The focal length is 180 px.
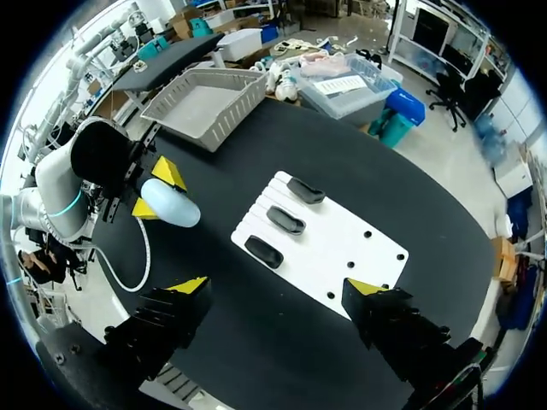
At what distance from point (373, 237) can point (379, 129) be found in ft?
4.157

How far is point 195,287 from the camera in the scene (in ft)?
0.282

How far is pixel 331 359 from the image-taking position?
23.9 cm

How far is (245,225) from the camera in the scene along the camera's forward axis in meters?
0.319

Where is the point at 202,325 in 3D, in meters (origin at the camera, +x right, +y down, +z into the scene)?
(-0.145, 0.216, 0.282)

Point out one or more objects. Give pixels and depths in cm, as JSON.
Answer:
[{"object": "case", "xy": [169, 204], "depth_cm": 11.4}, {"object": "stands", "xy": [286, 219], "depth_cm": 28.3}, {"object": "board", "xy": [342, 257], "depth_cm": 28.2}]

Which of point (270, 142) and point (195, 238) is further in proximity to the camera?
point (270, 142)

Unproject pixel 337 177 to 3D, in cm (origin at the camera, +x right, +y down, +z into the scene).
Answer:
(11.6, -7.2, 33.0)

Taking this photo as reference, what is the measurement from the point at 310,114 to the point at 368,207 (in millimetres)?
258

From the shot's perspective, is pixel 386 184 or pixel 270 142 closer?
pixel 386 184

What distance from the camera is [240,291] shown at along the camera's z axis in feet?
0.966

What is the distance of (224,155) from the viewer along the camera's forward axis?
1.235 ft

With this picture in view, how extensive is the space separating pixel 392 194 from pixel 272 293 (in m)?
0.298

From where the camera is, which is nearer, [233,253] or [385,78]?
[233,253]

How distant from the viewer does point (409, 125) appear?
84.1 centimetres

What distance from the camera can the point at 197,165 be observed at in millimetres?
379

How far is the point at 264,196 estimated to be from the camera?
0.329 meters

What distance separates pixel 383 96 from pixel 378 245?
0.591m
